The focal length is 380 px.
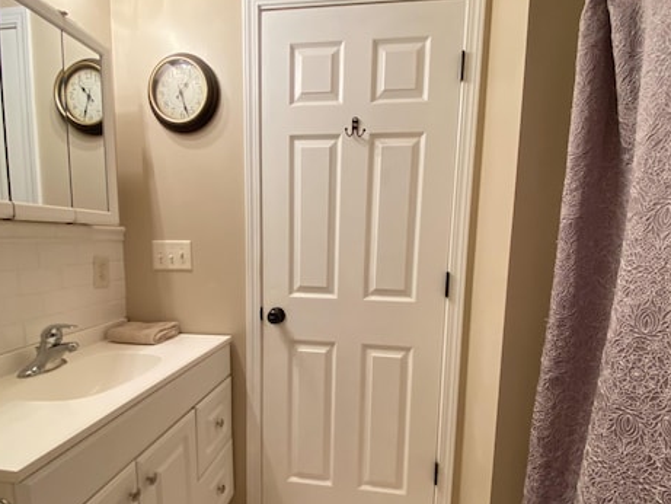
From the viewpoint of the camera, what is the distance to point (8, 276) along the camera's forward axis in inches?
41.4

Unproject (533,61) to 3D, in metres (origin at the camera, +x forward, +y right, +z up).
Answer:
(0.96, 0.47, 0.45)

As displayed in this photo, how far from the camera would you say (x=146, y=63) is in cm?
152

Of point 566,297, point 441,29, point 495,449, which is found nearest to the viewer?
point 566,297

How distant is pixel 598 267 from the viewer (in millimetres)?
834

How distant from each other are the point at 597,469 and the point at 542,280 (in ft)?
1.48

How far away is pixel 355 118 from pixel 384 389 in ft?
3.34

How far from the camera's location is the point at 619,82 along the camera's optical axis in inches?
31.0

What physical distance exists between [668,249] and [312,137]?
111 cm

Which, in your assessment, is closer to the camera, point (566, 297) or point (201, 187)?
point (566, 297)

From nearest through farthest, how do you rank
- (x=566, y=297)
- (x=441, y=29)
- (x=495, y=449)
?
1. (x=566, y=297)
2. (x=495, y=449)
3. (x=441, y=29)

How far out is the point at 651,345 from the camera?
0.62 meters

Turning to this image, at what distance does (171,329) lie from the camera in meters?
1.45

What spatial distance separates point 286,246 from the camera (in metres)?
1.47

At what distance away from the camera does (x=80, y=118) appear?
51.3 inches

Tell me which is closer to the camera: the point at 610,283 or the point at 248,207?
the point at 610,283

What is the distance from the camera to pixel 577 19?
0.94 metres

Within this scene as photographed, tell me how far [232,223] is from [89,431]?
0.90 metres

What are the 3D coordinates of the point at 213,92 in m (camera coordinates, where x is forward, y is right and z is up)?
(1.47, -0.46, 0.59)

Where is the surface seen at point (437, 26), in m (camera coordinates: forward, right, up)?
(1.37, 0.34, 0.75)

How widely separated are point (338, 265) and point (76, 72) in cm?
109

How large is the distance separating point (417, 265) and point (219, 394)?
0.89 metres
